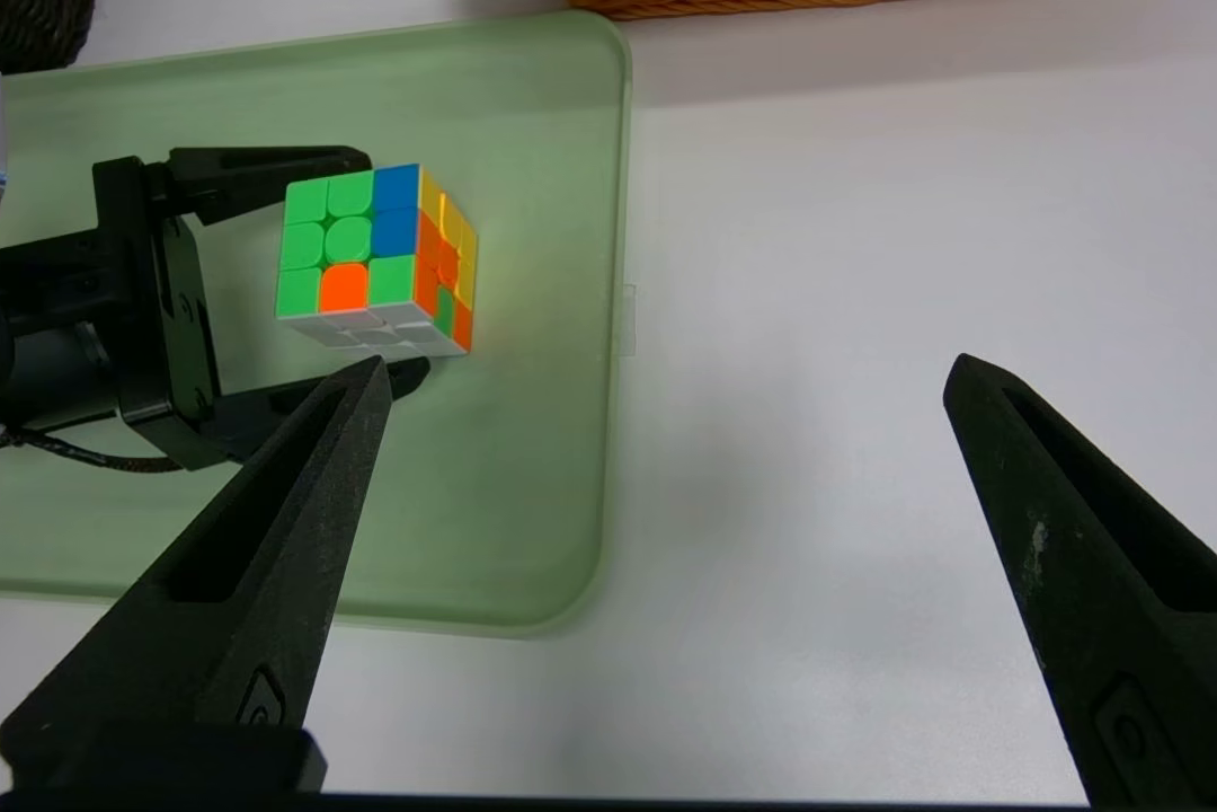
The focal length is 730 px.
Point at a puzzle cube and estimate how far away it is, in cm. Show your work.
Position in the image: (378, 240)
Edge pixels: (280, 255), (475, 267)
Span in pixels = sqrt((475 - 280)**2 + (267 - 255)**2) = 195 px
True span ~ 7.6 cm
Distance from the camera = focal length * true span / span in pixels = 730 * 7.6 / 195 = 28.5 cm
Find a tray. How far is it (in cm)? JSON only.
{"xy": [488, 99], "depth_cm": 34.0}
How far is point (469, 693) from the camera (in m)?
0.28
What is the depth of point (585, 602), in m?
0.28
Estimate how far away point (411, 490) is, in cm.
30.0
